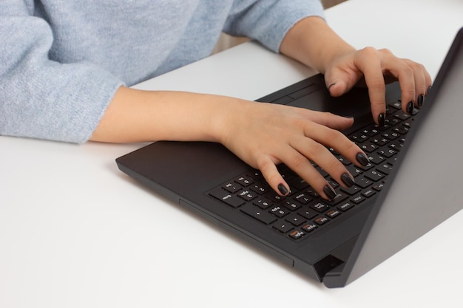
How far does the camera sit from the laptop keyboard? 1.50 metres.
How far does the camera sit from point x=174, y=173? 1.58 metres.
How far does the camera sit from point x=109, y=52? 1.95 metres.
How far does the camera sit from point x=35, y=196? 1.56 metres.
